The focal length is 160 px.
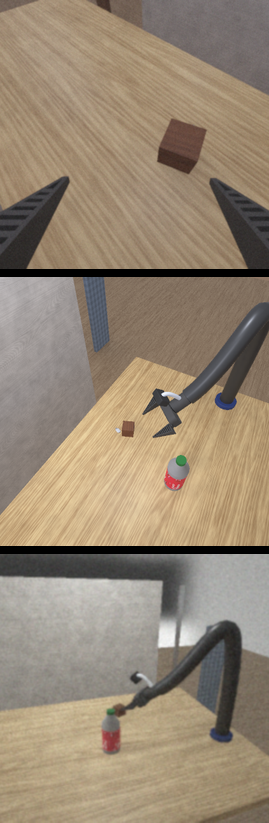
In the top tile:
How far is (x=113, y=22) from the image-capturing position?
429mm

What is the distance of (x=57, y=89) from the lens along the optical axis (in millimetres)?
305

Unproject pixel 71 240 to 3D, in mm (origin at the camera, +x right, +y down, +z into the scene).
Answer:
(-67, 115, 178)

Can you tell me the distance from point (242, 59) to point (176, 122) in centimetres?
58.6

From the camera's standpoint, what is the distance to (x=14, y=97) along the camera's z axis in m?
0.302

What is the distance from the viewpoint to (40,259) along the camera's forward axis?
0.564 feet

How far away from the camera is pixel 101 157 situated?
0.746ft

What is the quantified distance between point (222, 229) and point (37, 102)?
333 millimetres

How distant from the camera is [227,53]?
1.989ft

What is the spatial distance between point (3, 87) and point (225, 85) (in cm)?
41.5

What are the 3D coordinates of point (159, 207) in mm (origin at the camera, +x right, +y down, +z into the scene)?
(31, 86, 187)

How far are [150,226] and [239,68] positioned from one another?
0.686 m

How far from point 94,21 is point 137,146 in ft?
1.307

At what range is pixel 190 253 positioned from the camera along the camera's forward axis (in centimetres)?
16.2

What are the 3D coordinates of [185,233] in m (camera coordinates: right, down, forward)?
(0.056, 0.108, 0.172)

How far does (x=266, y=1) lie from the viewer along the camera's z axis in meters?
0.439

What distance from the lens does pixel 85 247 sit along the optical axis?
17.4 cm
